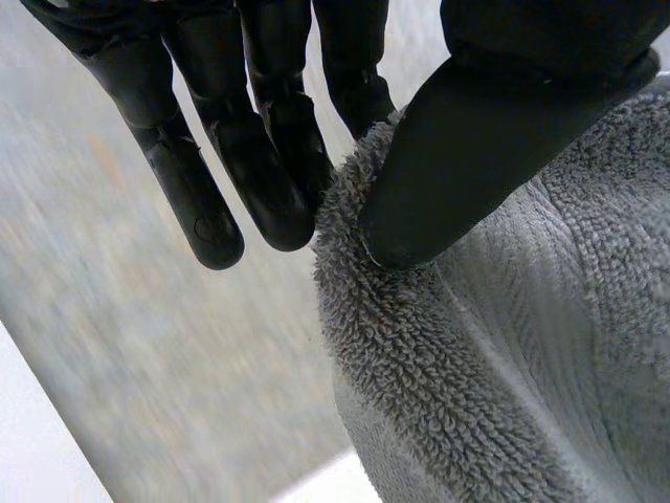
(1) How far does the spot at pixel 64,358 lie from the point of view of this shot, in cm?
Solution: about 57.7cm
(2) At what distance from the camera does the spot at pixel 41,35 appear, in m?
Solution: about 0.562m
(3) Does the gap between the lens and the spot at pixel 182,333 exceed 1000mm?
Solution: no
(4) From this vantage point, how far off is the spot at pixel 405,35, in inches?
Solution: about 27.8in
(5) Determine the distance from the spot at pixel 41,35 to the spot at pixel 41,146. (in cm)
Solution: about 15.2cm
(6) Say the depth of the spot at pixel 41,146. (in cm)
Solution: about 56.4cm
